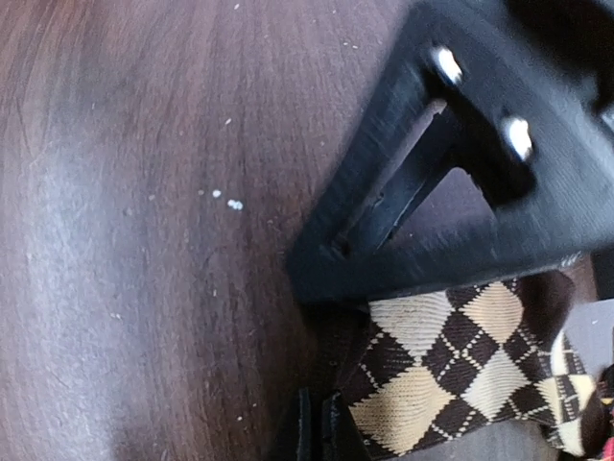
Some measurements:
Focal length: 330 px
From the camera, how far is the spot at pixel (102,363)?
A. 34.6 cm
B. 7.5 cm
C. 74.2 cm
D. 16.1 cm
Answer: B.
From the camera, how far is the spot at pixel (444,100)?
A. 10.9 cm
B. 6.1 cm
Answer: B.
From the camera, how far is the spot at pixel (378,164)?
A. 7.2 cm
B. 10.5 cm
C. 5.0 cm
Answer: A.
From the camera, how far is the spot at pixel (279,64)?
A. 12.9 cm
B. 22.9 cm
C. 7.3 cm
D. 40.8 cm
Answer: A.
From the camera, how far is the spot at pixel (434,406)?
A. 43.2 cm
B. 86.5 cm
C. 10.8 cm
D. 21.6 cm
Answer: C.
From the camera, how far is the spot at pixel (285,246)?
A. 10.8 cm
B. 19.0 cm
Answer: A.
